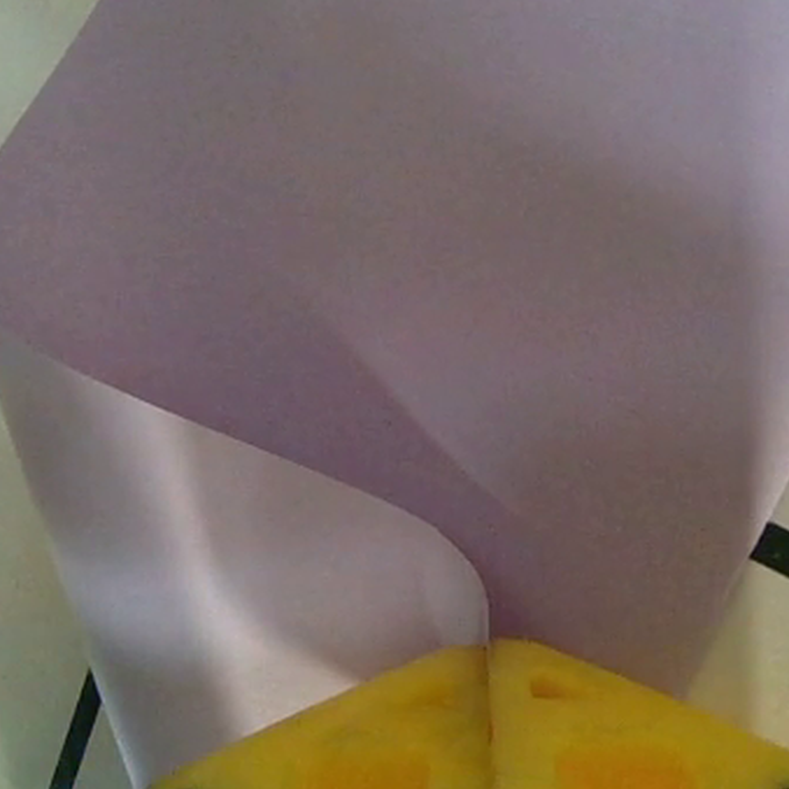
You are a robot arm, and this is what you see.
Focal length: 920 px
What's the end-effector-frame vertical offset between the gripper's line and the sheet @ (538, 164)? Roughly is fine.
48 mm up
How far must I push the gripper forward so the fingertips line up with the sheet? Roughly is fine.
~25 mm
How far to the side of the end effector does the sheet lie? Roughly is fine.
5 mm right
